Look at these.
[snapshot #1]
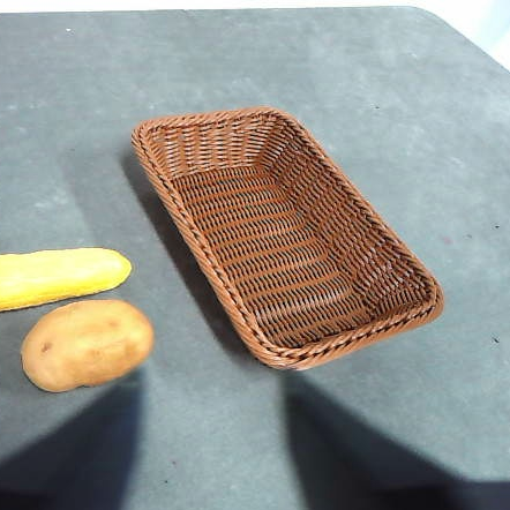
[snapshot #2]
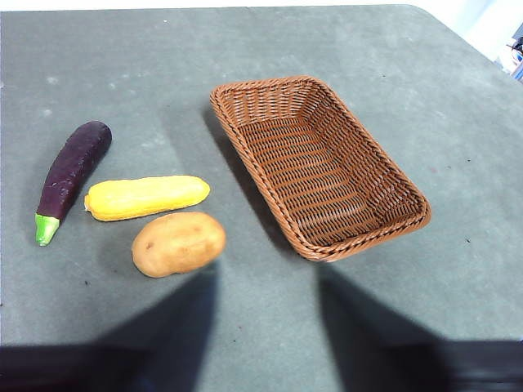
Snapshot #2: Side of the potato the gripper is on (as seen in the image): right
